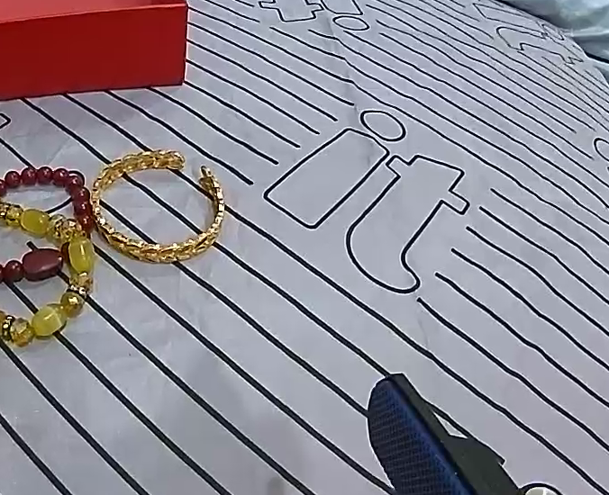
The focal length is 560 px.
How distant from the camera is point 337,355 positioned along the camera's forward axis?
209 millimetres

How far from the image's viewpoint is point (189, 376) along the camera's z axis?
7.50 inches

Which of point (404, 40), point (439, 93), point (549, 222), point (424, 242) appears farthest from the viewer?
point (404, 40)

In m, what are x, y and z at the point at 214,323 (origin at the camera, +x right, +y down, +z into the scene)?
(-0.033, 0.029, 0.207)

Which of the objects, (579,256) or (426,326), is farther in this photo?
(579,256)

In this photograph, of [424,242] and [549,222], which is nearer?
[424,242]

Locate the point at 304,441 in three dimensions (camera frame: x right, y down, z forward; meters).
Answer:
(0.002, 0.066, 0.185)

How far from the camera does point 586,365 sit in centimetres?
23.0

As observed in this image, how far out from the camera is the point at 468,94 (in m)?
0.346

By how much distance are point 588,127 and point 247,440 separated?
0.323 m

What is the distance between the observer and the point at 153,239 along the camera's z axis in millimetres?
224

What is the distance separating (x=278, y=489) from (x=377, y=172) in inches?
6.43

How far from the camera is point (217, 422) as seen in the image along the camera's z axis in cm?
18.3

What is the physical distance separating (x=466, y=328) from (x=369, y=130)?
0.123 metres

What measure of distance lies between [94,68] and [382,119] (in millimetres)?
160

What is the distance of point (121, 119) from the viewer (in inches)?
10.51

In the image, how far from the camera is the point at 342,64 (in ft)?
1.112

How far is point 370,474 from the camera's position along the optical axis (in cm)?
18.2

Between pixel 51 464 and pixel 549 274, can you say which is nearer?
pixel 51 464

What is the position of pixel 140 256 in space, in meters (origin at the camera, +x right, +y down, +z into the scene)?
(-0.065, 0.004, 0.216)

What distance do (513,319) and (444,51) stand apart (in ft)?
0.720

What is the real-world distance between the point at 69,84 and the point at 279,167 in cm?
12.1

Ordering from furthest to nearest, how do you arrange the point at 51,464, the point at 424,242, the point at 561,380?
the point at 424,242
the point at 561,380
the point at 51,464
